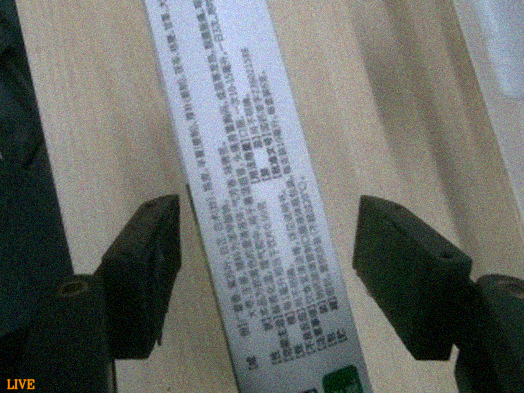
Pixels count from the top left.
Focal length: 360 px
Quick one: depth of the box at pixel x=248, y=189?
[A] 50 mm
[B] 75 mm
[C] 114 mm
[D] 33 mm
B
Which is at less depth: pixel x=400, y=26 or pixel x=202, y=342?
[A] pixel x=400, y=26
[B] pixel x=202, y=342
B
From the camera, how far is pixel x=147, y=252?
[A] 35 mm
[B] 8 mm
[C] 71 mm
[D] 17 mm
C
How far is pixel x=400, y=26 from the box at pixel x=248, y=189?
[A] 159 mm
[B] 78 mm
A
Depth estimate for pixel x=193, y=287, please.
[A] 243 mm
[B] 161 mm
B
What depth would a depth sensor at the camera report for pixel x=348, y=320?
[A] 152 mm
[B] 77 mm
B
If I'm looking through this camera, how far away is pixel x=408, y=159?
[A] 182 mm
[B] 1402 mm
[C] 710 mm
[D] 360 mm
A
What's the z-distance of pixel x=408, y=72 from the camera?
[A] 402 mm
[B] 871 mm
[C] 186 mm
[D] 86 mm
C
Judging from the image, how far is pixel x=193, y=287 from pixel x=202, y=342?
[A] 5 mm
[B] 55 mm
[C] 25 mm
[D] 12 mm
C
